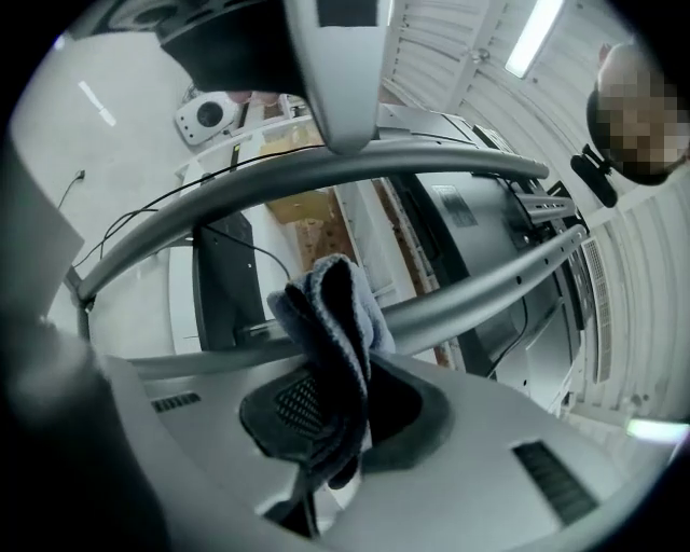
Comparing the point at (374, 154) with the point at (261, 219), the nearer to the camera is the point at (374, 154).
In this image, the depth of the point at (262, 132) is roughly 66 cm.
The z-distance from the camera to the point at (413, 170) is 20 cm.
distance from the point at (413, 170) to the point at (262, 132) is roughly 96 cm
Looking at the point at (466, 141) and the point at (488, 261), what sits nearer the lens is the point at (488, 261).
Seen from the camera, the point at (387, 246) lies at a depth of 52 cm.
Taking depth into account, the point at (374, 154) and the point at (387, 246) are 37 cm apart.
